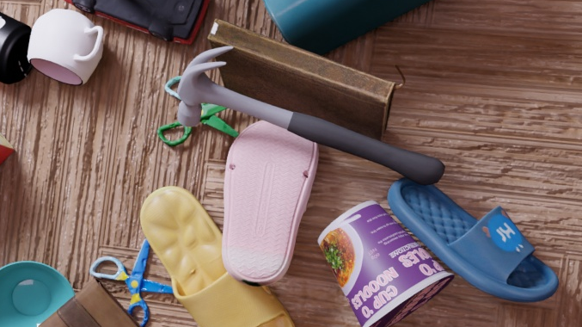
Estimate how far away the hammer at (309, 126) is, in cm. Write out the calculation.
Edge pixels: (178, 97), (442, 163)
Physical size across the view ≈ 30.3 cm
Apparent size = √((442 - 178)² + (163 - 97)²) = 272 px
Focal length ≈ 790 px
Depth = focal length · physical size / apparent size = 790 · 30.3 / 272 = 88.0 cm
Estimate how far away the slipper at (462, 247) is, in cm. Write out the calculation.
Edge pixels: (402, 178), (532, 301)
Physical size across the view ≈ 19.9 cm
Apparent size = √((532 - 402)² + (301 - 178)²) = 179 px
Depth = focal length · physical size / apparent size = 790 · 19.9 / 179 = 87.8 cm
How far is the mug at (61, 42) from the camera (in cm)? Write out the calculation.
Edge pixels: (27, 47), (103, 48)
Physical size across the view ≈ 9.4 cm
Apparent size = √((103 - 27)² + (48 - 47)²) = 76 px
Depth = focal length · physical size / apparent size = 790 · 9.4 / 76 = 97.7 cm
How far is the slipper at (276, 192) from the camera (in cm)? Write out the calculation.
Edge pixels: (281, 127), (237, 280)
Physical size across the view ≈ 18.7 cm
Apparent size = √((281 - 237)² + (280 - 127)²) = 159 px
Depth = focal length · physical size / apparent size = 790 · 18.7 / 159 = 92.9 cm
